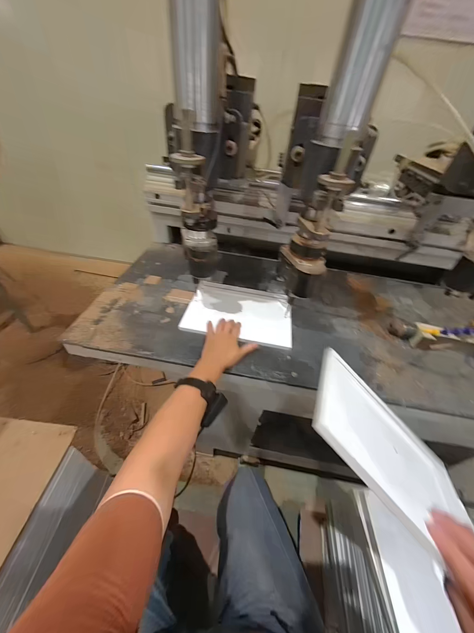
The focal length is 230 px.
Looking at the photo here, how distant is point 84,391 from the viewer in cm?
119.2

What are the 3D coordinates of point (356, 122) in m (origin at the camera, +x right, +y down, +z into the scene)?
(0.195, -0.316, 0.382)

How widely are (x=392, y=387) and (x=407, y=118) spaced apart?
1.169 m

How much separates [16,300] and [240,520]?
1.595 metres

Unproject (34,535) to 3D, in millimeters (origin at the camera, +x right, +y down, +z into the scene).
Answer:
(-429, 465, 497)

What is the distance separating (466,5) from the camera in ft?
3.331

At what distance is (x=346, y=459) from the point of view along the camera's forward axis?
26.4 centimetres

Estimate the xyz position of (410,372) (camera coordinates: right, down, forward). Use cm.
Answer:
(42.2, 13.4, 56.7)

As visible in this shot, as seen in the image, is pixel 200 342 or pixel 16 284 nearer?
pixel 200 342

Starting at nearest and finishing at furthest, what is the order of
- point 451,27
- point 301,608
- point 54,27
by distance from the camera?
1. point 301,608
2. point 54,27
3. point 451,27

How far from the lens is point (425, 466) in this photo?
1.252 ft

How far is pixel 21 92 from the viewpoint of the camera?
91.1 cm

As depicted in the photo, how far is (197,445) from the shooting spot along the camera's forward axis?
3.528 ft

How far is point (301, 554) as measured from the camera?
2.532ft

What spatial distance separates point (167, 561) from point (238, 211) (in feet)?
3.526

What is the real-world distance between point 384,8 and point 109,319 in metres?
0.733

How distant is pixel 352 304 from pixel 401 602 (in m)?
0.644

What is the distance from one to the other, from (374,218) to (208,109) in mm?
611

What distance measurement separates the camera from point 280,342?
59.8 cm

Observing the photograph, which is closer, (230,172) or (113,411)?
(230,172)

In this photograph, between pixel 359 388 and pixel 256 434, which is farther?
pixel 256 434

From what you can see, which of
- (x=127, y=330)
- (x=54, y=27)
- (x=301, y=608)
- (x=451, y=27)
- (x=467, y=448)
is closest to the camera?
(x=301, y=608)

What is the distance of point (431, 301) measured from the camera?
799 millimetres
